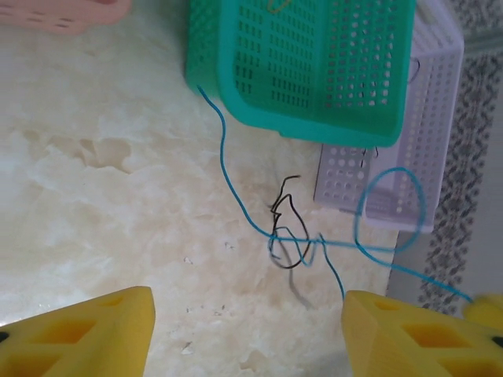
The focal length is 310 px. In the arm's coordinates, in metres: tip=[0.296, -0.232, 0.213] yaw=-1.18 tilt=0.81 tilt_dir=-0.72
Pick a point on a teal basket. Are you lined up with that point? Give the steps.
Teal basket: at (315, 70)
Going straight down, the gripper lands at: (72, 210)
Error right in the image ≈ 0.288 m
Error up in the image ≈ 0.151 m
Image right, in the arm's axes = (cos(yaw), sin(yaw)) = (cos(-1.18), sin(-1.18)) = (0.381, -0.925)
Image up, in the arm's axes = (-sin(yaw), cos(yaw)) = (0.925, 0.381)
Move = error right × image right + error up × image up = 0.288 × (0.381, -0.925) + 0.151 × (0.925, 0.381) = (0.249, -0.209) m
Goal = tip + move = (0.296, -0.232) + (0.249, -0.209) = (0.545, -0.441) m
Length of the move = √(0.249² + (-0.209)²) = 0.325 m
Lined up (within 0.02 m)? 0.325 ≥ 0.02, so no
